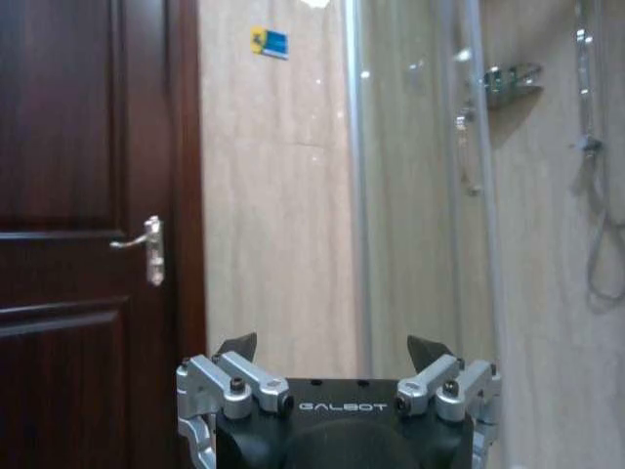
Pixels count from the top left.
Find the distance between the door handle near 148,250 and the camera. Spell it out.
Answer:
Eighty-eight centimetres.
Length of the straight line joining the point at 11,373 and the door handle near 148,250? Spell it out.
Answer:
Thirty-six centimetres.
camera to the point at 217,83 distance pls
Spell it out.
Answer:
Ninety-one centimetres.
Tell which is farther away: the point at 135,281 or the point at 330,194.
Answer:
The point at 330,194.
